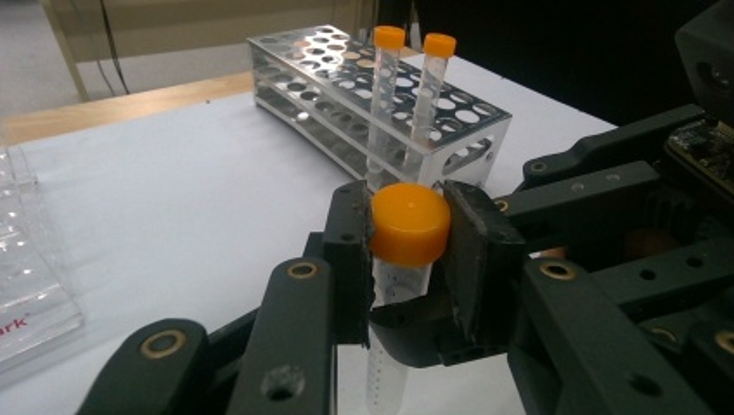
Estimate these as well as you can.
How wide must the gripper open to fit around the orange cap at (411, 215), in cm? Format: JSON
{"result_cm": 1.9}
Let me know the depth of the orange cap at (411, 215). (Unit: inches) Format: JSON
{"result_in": 3.7}
